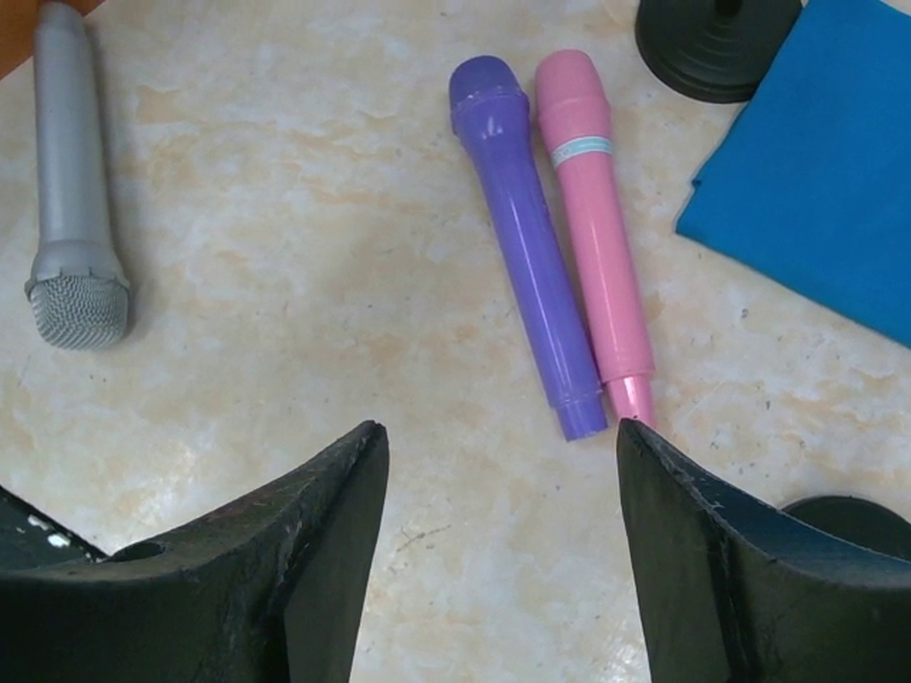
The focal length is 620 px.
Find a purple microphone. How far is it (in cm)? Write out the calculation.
Pixel: (490, 107)
Edge pixels: (475, 57), (573, 439)
Apparent size = sqrt((573 - 475)^2 + (439 - 57)^2) = 394 px
Real size: about 23.0 cm
Depth = focal length * real size / apparent size = 620 * 23.0 / 394 = 36.2 cm
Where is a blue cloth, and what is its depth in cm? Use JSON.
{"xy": [910, 178], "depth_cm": 37.3}
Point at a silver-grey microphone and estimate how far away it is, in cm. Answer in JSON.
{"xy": [76, 290], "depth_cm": 33.1}
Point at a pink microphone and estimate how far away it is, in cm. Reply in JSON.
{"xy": [570, 98], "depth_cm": 35.9}
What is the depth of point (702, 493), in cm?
9.8
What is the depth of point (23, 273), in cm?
37.8
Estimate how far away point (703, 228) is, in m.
0.373
